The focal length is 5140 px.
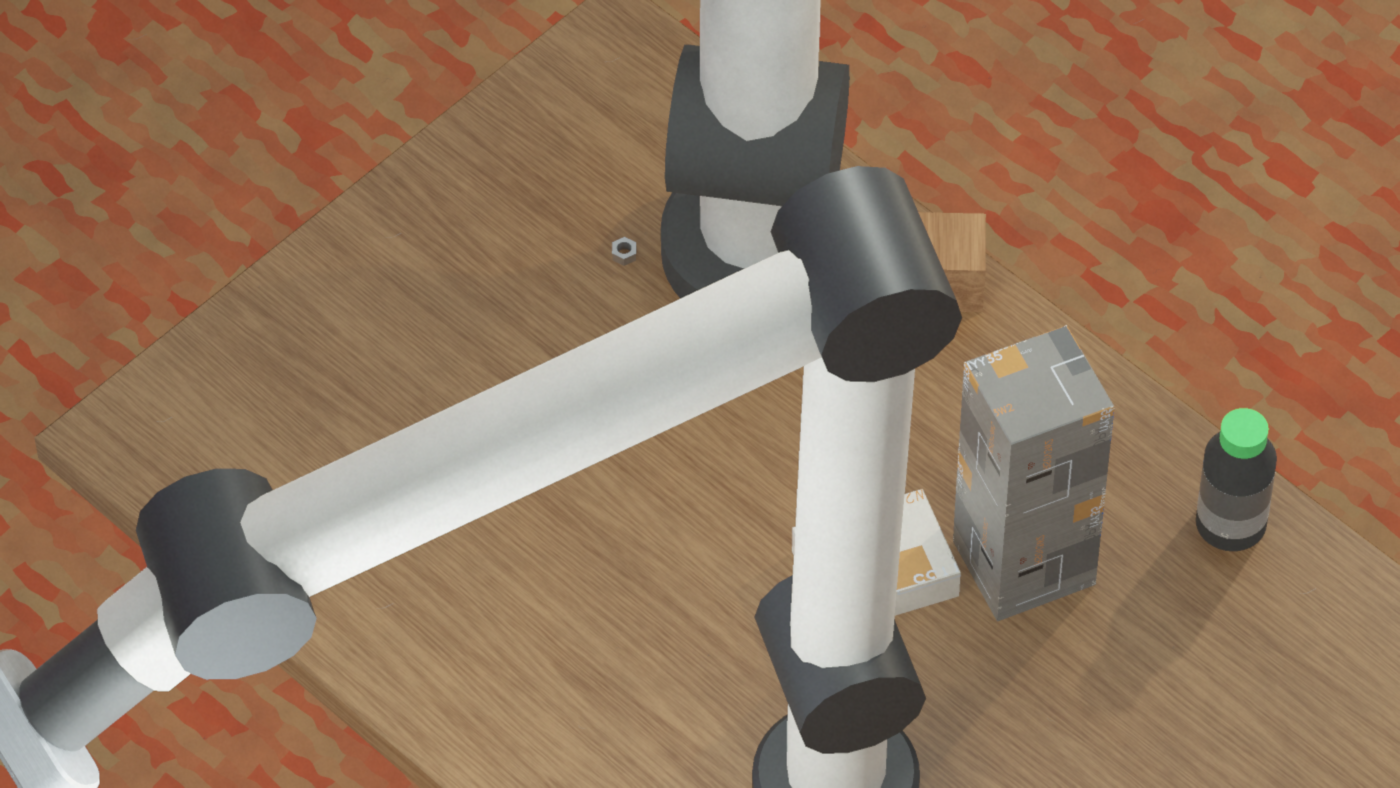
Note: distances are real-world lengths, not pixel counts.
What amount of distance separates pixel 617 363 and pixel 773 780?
1.673 ft

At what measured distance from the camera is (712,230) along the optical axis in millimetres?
3433

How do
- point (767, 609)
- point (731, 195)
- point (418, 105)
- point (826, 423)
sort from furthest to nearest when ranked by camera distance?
point (418, 105) → point (731, 195) → point (767, 609) → point (826, 423)

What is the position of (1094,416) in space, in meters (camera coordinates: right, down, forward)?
(0.244, 0.014, 3.172)

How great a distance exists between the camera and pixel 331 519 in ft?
9.219

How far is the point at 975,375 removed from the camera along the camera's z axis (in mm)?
3186

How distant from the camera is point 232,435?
11.193 feet

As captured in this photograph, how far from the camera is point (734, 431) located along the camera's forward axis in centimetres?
341.1

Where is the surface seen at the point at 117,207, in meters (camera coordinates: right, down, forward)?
(-0.503, -0.161, 4.436)

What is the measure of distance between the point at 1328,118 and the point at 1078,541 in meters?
1.282

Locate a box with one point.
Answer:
(1032, 472)

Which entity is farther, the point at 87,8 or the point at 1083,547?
the point at 87,8

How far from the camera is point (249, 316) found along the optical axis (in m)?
3.467

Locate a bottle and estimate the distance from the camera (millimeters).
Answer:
(1236, 482), 3292 millimeters

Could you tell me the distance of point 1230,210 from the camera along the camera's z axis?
4428 mm

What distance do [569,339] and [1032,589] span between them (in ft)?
1.222

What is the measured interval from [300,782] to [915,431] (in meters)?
0.883

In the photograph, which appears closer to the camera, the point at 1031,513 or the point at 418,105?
the point at 1031,513

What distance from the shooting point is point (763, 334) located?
2774mm
